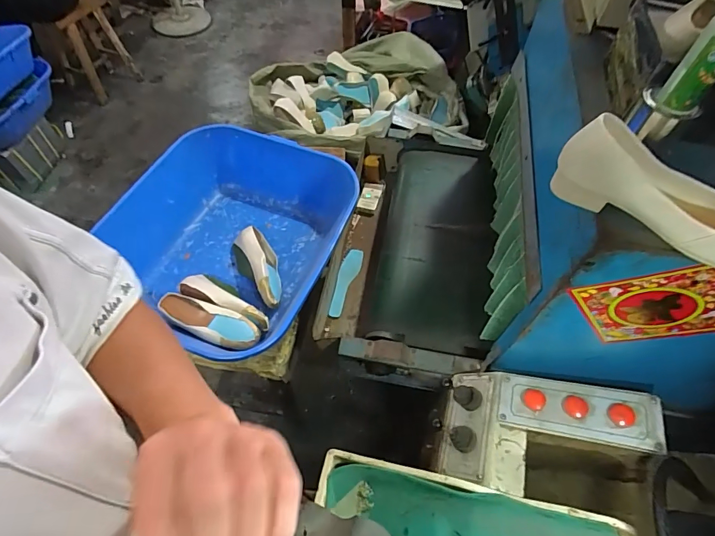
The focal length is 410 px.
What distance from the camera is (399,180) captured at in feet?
3.690

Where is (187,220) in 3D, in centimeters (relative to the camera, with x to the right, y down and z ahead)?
(-46.2, -12.9, 111.6)

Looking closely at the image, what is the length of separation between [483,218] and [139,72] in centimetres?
220.7

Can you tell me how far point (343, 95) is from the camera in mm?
1878

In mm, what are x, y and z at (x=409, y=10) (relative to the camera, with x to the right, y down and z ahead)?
(293, -1439, 2292)

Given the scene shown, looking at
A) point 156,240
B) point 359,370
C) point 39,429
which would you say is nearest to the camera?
point 39,429

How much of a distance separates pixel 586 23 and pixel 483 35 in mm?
939

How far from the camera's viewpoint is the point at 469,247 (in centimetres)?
95.9

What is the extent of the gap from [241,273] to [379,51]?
56.59 inches

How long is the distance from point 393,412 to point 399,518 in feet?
2.290

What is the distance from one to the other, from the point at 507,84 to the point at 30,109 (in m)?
1.840

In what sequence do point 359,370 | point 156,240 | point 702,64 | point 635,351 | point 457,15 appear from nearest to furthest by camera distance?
point 702,64 < point 635,351 < point 359,370 < point 156,240 < point 457,15

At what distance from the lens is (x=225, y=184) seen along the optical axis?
1.179 meters

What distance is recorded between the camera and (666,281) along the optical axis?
1.535ft

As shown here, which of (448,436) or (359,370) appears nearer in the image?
(448,436)

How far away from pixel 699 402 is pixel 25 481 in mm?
918

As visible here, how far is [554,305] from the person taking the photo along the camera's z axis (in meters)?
0.555

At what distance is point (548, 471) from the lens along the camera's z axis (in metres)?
0.819

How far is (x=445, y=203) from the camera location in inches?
42.14

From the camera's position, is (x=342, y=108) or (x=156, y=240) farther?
(x=342, y=108)

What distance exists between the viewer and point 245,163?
115.1cm

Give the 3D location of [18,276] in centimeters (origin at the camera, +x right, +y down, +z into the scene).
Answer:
(-21.4, 0.5, 25.9)

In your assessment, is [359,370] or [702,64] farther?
[359,370]
